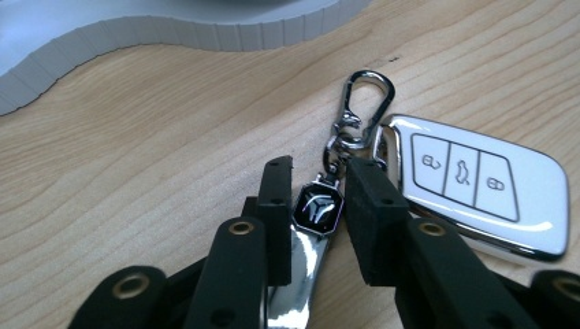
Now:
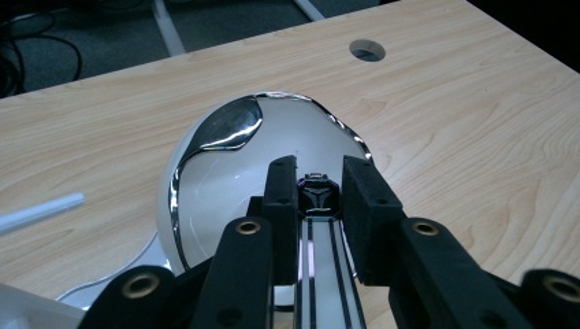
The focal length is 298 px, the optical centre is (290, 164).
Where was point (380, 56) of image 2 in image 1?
out of view
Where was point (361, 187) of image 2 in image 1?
on the gripper
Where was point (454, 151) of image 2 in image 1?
out of view
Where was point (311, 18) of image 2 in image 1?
out of view
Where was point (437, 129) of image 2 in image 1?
out of view
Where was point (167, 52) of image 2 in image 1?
out of view
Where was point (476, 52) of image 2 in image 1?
out of view
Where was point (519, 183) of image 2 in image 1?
out of view
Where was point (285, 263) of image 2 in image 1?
on the gripper
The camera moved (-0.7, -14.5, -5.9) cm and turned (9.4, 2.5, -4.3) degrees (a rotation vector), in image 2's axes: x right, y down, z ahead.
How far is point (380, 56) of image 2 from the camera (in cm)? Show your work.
Same point in image 1: out of view, so can't triangulate
Depth ≈ 39.5 cm
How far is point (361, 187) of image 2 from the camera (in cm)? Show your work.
Same point in image 1: it moves with the camera, so can't triangulate
Depth ≈ 8.7 cm
